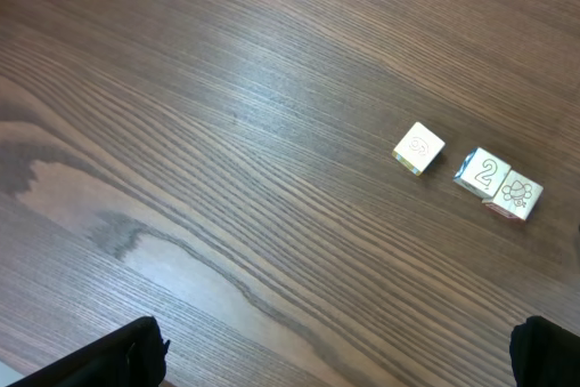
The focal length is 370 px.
Tell me which way, left or right, the TCP should go for the flower cube at <514, 196>.
a: right
b: left
a
Tool tip moves 50 cm along its heading. Still short of the flower cube at <514, 196> afterwards?
a: No
b: Yes
a
